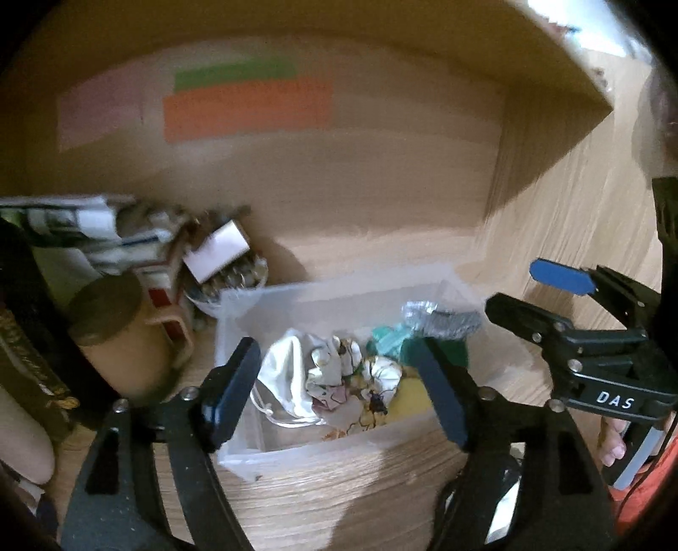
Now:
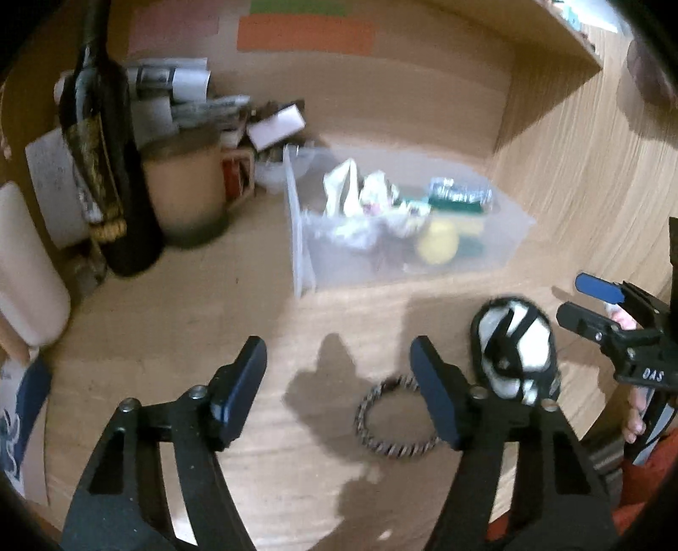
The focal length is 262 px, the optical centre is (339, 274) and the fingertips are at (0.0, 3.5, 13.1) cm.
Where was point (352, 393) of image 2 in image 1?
out of view
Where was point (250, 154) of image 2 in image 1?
[181, 311]
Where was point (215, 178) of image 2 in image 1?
[149, 354]
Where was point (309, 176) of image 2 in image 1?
[257, 314]
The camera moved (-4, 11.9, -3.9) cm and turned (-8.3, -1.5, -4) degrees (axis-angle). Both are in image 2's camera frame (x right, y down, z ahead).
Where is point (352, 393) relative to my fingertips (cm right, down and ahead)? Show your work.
Match in image 1: out of view, so can't triangulate
Depth by eye ~ 15.8 cm
Right of the camera ~ 0.8 cm
Down from the camera ~ 7.8 cm
From the fingertips = (right, down, depth) - fingertips = (0.8, 7.8, 15.8) - (0.0, 3.5, 13.1) = (0.8, 4.3, 2.7) cm
Between the fingers? no
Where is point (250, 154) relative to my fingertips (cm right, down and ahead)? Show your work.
Match in image 1: (181, 311)
Lens distortion: too large to triangulate
Depth by eye ~ 23.1 cm
Right of the camera ~ -8.9 cm
Down from the camera ~ -12.0 cm
From the fingertips = (right, down, depth) - fingertips = (-8.9, -12.0, 23.1) - (0.0, 3.5, 13.1) = (-8.9, -15.5, 10.0) cm
Between the fingers? no
